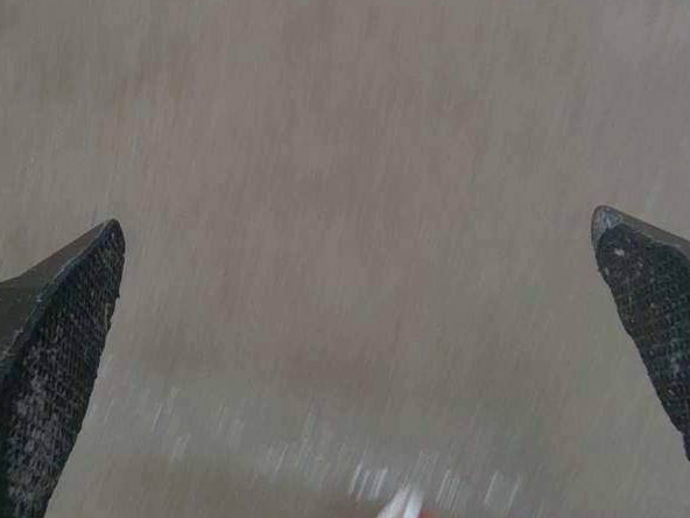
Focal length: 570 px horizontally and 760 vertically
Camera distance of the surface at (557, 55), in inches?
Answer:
~17.8 inches.
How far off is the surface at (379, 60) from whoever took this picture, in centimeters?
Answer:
~44.7 centimeters.
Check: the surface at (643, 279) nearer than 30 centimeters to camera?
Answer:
Yep.
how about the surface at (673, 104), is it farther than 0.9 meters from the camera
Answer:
Nope.
